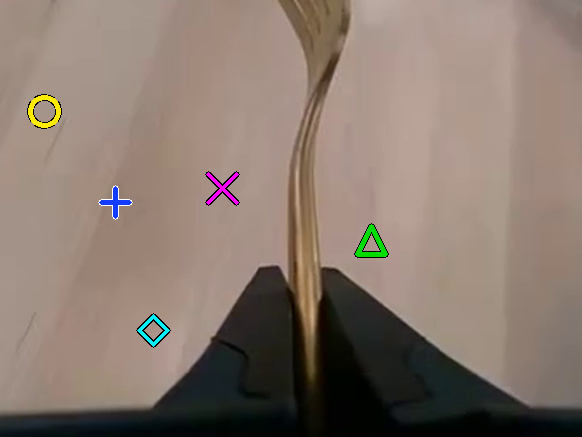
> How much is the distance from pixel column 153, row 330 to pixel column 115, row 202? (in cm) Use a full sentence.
The vector from pixel column 153, row 330 to pixel column 115, row 202 has a length of 5.4 cm.
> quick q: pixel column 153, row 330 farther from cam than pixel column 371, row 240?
no
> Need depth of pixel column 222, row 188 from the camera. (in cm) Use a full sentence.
The image puts pixel column 222, row 188 at a depth of 24.0 cm.
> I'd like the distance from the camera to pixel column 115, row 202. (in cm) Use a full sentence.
Looking through the camera, pixel column 115, row 202 is about 22.2 cm away.
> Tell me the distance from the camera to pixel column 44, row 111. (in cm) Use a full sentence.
The z-distance from the camera to pixel column 44, row 111 is 22.5 cm.
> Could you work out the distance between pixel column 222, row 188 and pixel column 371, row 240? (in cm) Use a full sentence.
A string stretched from pixel column 222, row 188 to pixel column 371, row 240 would measure 7.1 cm.
